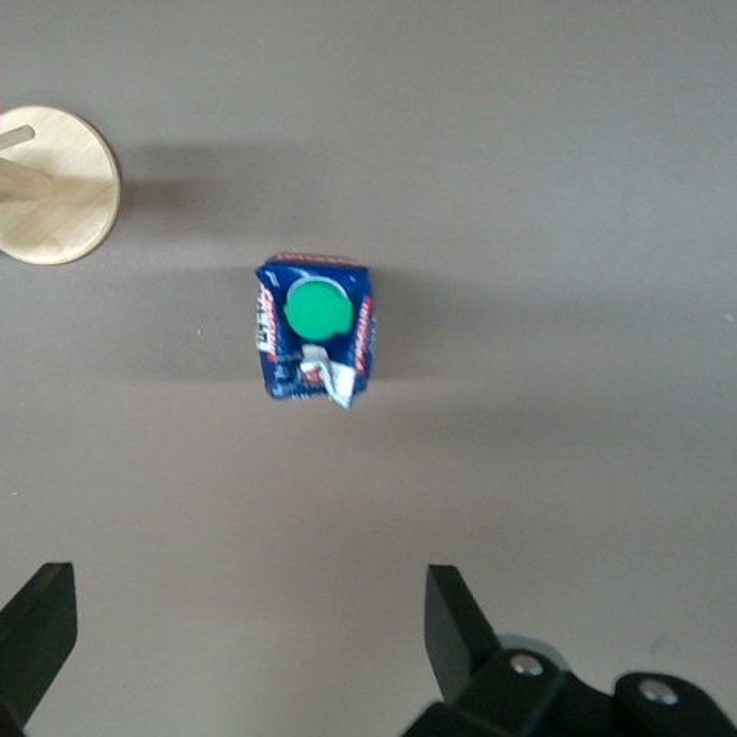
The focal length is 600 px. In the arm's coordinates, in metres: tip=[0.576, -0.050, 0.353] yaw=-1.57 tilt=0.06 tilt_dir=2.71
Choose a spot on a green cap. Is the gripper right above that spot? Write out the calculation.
Green cap: pixel (318, 307)
Where the gripper would land: (286, 387)
Offset right in the image ≈ 0.024 m
Offset up in the image ≈ 0.075 m
Image right, in the arm's axes = (cos(yaw), sin(yaw)) = (cos(-1.57), sin(-1.57)) = (0.001, -1.000)
Image up, in the arm's axes = (-sin(yaw), cos(yaw)) = (1.000, 0.001)
Move = offset right · image right + offset up · image up = 0.024 · (0.001, -1.000) + 0.075 · (1.000, 0.001) = (0.075, -0.024) m
Target = tip + move = (0.576, -0.050) + (0.075, -0.024) = (0.651, -0.074) m
Distance to move = √(0.075² + (-0.024)²) = 0.079 m
Lined up (within 0.02 m)? 0.079 ≥ 0.02, so no
